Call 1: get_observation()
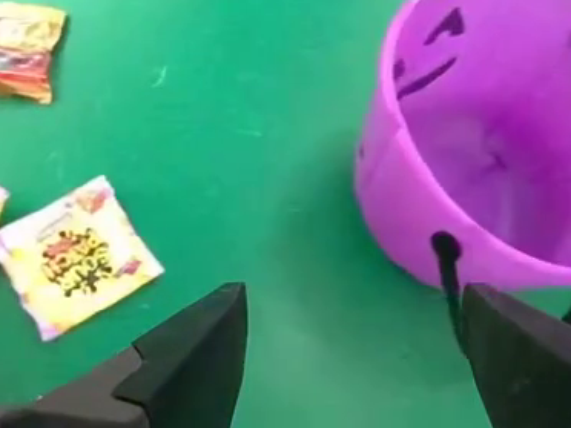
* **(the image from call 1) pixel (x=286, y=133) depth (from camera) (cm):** 37
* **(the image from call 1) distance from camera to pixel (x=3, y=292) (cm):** 31
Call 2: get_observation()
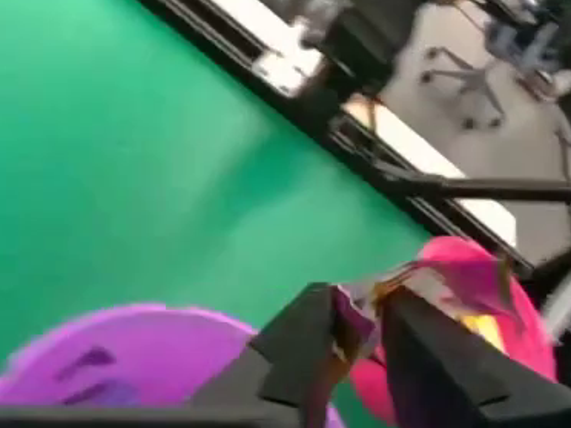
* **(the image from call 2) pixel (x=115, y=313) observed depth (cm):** 21
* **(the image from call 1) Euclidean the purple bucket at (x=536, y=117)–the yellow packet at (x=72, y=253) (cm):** 32
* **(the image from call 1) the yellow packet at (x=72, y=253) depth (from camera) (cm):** 31
